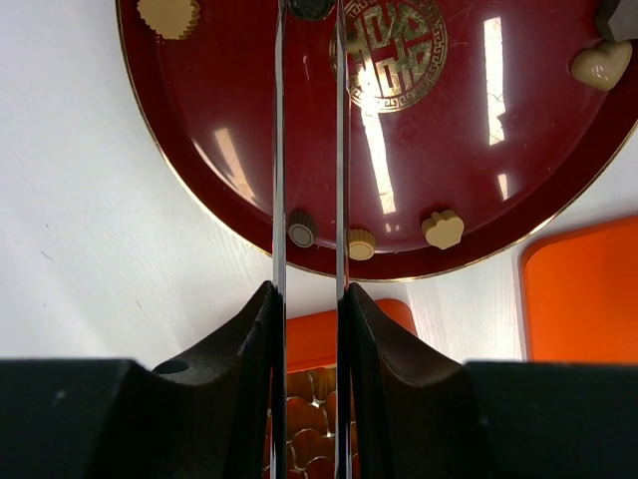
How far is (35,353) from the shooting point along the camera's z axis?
372 millimetres

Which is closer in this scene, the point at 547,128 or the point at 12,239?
the point at 547,128

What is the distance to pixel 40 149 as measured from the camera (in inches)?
10.72

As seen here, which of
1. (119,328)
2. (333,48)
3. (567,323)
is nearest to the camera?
(333,48)

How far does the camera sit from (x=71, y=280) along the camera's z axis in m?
0.328

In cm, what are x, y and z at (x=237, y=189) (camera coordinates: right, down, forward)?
(-5.8, -3.7, 27.7)

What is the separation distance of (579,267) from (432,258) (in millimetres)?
122

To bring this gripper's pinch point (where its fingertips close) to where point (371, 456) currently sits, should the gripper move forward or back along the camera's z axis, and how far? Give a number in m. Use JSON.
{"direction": "back", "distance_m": 0.069}

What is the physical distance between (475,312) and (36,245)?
1.196ft

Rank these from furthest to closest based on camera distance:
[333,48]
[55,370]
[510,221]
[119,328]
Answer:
[119,328]
[510,221]
[333,48]
[55,370]

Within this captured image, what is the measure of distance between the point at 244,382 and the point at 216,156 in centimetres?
22.3

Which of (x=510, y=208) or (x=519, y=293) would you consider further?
(x=519, y=293)

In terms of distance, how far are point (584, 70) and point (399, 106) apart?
108 millimetres

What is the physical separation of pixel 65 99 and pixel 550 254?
362mm

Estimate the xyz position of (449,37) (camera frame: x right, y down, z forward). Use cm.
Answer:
(7.6, -12.0, 22.7)

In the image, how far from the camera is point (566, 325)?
0.332m

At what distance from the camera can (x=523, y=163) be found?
262mm

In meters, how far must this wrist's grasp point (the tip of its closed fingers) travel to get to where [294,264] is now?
0.131

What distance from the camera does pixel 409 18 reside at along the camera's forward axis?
0.223 meters

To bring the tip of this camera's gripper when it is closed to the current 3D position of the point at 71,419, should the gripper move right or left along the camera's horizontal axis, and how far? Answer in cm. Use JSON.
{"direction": "left", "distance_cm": 1.7}

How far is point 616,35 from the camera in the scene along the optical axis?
0.211 metres

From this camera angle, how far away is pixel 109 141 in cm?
26.8

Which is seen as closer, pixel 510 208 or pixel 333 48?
pixel 333 48

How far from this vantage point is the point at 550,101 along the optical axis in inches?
9.56

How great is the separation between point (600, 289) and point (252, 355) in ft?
1.096

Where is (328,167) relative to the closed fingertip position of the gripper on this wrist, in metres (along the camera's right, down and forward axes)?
(0.009, -0.069, 0.119)

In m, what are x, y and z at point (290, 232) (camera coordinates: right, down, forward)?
(-0.021, -0.007, 0.276)
